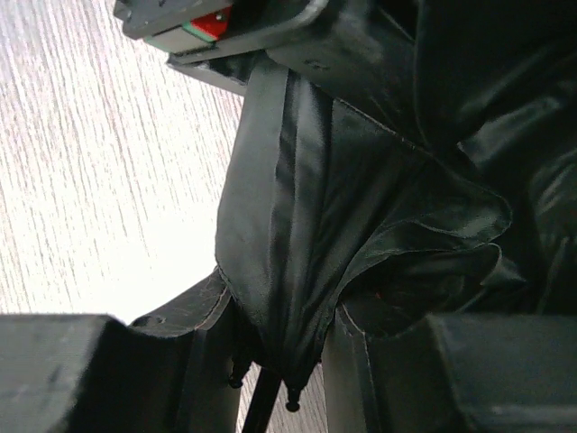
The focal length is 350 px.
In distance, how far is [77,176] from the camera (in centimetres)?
16.5

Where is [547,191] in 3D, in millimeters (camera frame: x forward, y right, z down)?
(118, 87, -8)

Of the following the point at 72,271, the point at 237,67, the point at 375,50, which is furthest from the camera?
the point at 72,271

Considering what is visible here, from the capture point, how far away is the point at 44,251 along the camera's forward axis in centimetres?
16.3

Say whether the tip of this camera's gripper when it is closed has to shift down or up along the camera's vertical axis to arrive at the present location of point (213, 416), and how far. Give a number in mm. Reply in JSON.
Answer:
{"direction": "down", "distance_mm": 24}

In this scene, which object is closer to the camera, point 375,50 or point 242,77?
point 375,50

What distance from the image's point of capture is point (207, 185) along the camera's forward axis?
0.160 meters

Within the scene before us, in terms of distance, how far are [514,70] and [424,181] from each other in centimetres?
4.0

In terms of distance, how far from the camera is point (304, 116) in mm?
92

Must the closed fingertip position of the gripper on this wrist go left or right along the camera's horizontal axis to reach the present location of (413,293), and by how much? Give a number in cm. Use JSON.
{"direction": "right", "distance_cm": 4.4}

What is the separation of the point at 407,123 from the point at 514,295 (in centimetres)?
7.4

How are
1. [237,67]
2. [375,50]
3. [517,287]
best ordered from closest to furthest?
1. [375,50]
2. [237,67]
3. [517,287]

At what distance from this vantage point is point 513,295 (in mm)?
121

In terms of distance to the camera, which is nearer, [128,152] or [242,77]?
[242,77]

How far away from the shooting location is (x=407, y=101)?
8.9 centimetres

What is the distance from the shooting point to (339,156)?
0.315 ft

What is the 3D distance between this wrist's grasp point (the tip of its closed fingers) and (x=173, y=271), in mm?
51

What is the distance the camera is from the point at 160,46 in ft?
0.303

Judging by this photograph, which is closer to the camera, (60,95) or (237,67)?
(237,67)

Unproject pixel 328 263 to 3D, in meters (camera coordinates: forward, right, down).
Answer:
(0.098, 0.011, 0.013)

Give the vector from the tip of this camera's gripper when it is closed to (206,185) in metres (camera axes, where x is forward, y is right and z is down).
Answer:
(0.011, -0.035, -0.032)

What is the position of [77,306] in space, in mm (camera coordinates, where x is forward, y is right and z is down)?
(160, -97, 41)

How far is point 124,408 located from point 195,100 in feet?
0.489

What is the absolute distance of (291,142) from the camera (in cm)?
9.3

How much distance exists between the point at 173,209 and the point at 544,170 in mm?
145

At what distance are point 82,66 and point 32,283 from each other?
0.347 ft

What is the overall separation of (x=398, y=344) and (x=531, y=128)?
0.104 metres
